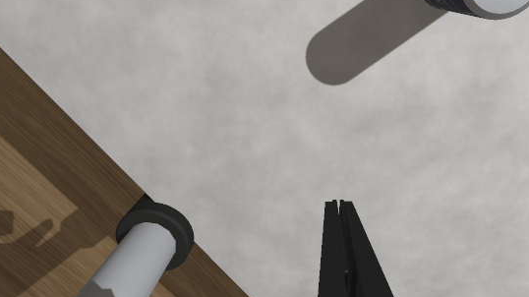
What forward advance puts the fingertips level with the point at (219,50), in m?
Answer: About 0.309 meters along the axis.
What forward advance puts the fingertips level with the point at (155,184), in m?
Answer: About 0.314 meters along the axis.
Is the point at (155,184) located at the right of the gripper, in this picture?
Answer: no
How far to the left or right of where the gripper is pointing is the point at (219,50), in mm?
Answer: Looks like 93 millimeters to the left.
